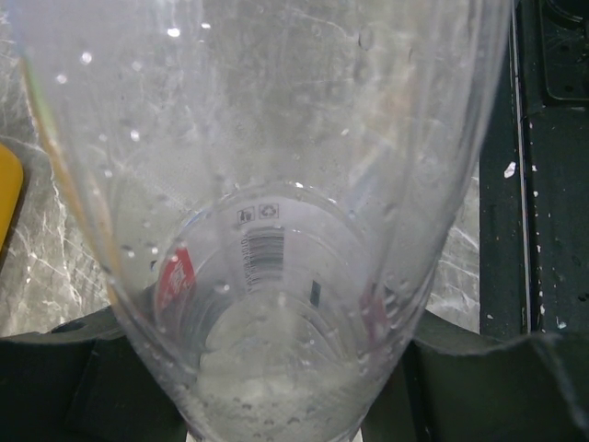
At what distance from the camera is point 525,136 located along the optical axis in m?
0.279

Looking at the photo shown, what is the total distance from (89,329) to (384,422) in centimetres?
6.7

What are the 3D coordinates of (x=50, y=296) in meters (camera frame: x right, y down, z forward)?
(-0.204, 0.062, 0.300)

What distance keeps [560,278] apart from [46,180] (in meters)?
0.438

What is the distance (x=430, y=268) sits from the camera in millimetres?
256

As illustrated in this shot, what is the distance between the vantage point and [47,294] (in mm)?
301

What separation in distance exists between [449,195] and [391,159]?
0.054 meters

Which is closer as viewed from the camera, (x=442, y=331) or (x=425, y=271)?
(x=442, y=331)

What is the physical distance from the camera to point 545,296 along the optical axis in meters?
0.233

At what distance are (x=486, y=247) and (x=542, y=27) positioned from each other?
0.663ft

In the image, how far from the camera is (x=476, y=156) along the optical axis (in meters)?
0.285

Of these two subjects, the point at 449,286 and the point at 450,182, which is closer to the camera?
the point at 449,286

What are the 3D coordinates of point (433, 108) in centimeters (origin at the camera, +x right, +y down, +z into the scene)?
(11.2, -9.2, 28.6)

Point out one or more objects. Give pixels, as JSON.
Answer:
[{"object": "clear bottle", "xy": [277, 231]}]

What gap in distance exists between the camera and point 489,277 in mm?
249

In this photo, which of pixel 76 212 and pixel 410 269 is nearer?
pixel 410 269

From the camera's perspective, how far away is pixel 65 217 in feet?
1.072

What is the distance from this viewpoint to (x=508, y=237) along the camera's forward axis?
256 millimetres
